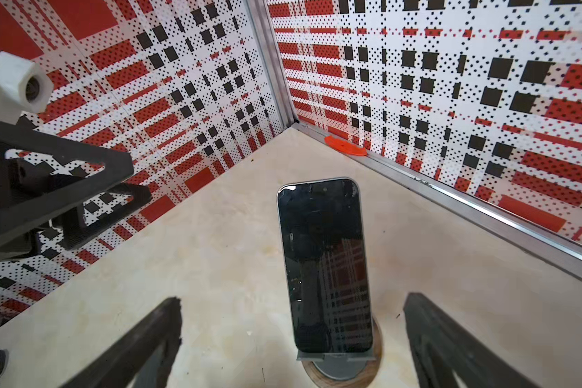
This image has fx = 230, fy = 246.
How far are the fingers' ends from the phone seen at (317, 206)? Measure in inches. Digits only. 4.4
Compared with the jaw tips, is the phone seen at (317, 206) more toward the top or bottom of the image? top
